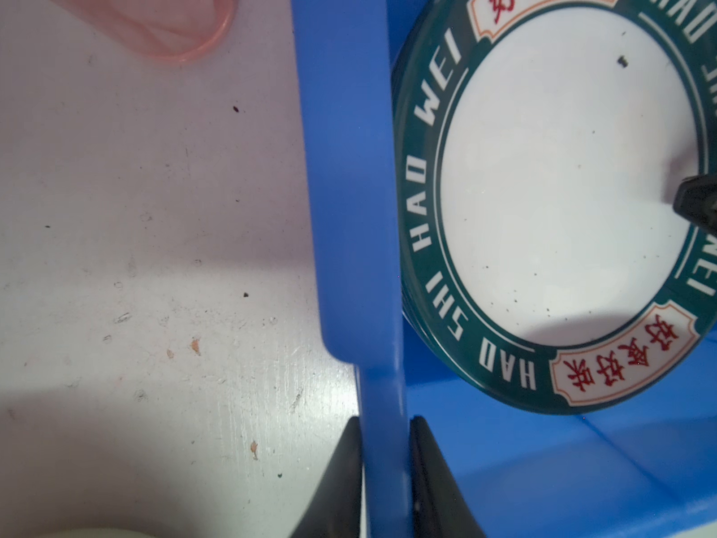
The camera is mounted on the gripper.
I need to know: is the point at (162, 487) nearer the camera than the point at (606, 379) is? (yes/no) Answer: no
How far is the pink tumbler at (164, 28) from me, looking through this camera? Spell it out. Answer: six inches
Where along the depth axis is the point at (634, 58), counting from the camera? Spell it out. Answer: five inches
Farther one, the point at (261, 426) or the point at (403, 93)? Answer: the point at (261, 426)
